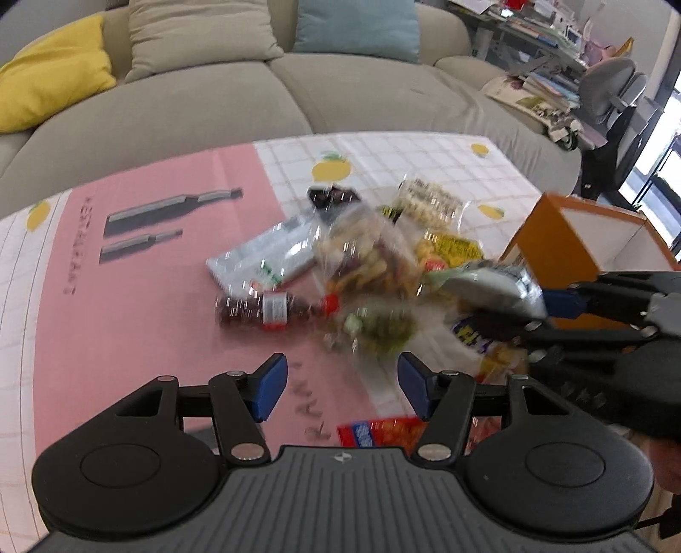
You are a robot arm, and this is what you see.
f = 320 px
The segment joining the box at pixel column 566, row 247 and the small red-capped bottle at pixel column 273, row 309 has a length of 0.259 metres.
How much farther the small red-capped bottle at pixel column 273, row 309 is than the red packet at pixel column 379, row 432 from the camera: 0.035 metres.
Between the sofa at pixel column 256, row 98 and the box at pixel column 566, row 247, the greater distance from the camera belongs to the sofa.
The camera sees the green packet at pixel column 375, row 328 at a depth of 0.231 metres.
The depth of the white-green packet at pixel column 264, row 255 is 0.290 metres.
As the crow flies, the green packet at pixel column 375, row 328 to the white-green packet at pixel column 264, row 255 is 0.128 metres.
